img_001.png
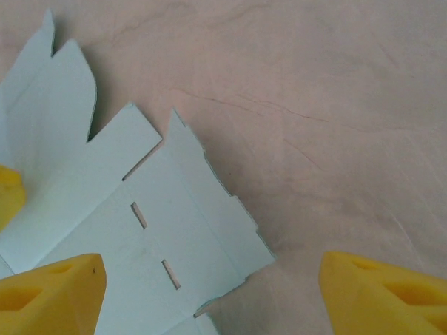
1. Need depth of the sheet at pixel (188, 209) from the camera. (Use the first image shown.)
It's about 7.3 inches away.
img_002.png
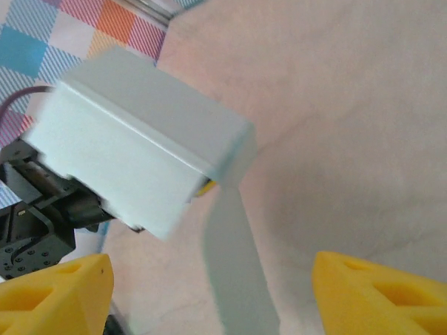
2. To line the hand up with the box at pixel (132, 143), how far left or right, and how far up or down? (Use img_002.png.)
Needs 1.5 inches to the left and 0.6 inches up to point at the box at pixel (132, 143).
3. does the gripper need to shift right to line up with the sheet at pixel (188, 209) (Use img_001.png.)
Nope.
